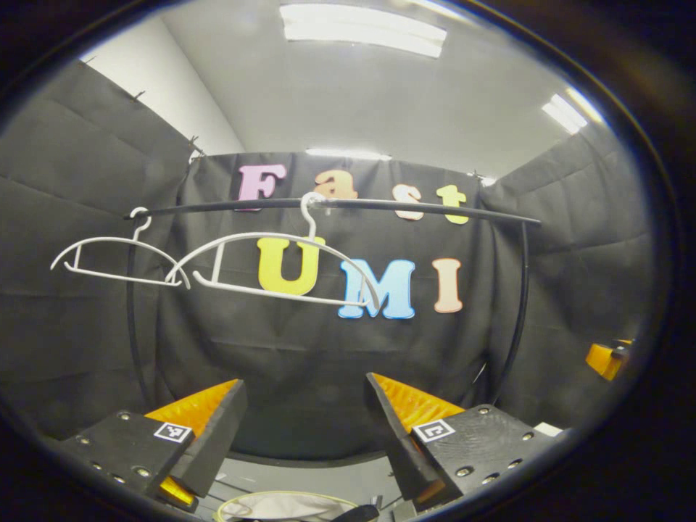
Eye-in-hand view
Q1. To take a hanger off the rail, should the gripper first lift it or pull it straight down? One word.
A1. Lift

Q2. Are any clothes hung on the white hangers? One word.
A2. No

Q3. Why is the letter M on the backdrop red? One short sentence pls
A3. The M is blue, not red.

Q4. Can you estimate how far the spot at pixel (158, 200) is from the black metal rail at pixel (420, 206)? In inches, please. Round it. Answer in JSON.
A4. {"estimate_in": 52}

